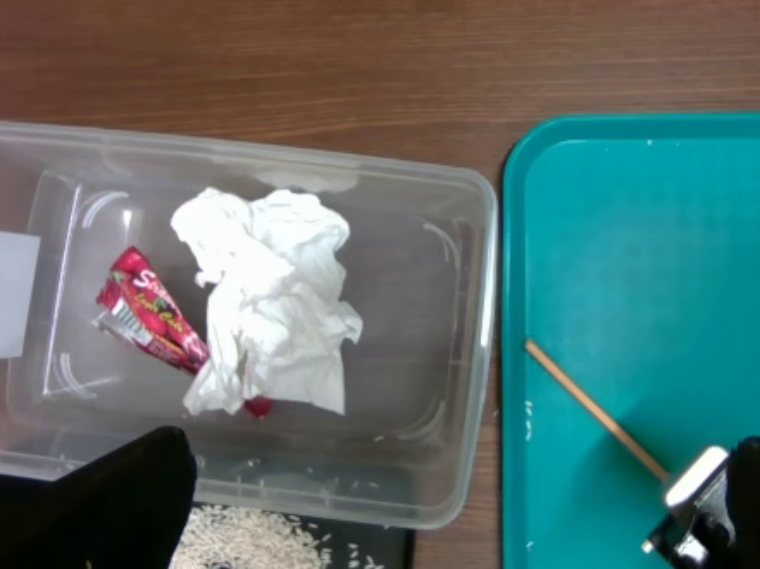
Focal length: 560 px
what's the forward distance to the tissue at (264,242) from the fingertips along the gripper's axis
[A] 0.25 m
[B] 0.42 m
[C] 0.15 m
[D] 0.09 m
[A]
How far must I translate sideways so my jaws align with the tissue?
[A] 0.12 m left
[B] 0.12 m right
[A]
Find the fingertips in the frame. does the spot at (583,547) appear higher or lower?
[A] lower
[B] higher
[A]
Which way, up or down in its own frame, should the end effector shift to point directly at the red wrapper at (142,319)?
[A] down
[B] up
[A]
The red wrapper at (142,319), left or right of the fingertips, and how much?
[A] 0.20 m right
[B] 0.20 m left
[B]
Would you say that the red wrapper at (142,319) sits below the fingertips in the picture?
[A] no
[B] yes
[A]
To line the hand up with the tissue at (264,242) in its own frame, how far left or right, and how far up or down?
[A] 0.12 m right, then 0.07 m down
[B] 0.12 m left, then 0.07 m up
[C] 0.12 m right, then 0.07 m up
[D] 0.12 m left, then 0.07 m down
[D]
